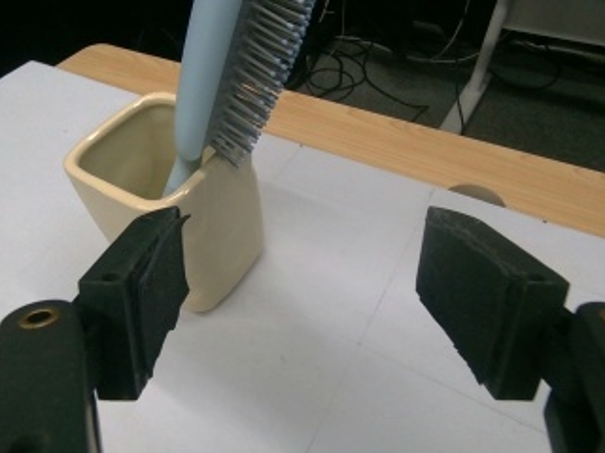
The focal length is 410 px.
distance from the spot at pixel (167, 50) to the cup at (224, 218) is roughly 56.6 inches
Of the pair the hairbrush at (242, 65) and the cup at (224, 218), the one farther out is the cup.
The spot at pixel (297, 285) lies at roughly 10.9 inches from the camera.
From the viewpoint of this photo, the spot at pixel (537, 421) is 8.7 inches away.
Between the spot at pixel (101, 365) and the spot at pixel (297, 78), the lens is nearest to the spot at pixel (101, 365).
In the real scene, the hairbrush at (242, 65) and the spot at pixel (537, 421) are separated by 9.0 inches, point to point.
Relative to the camera, the spot at pixel (167, 50) is deeper than the spot at pixel (534, 336) by 53.5 inches.
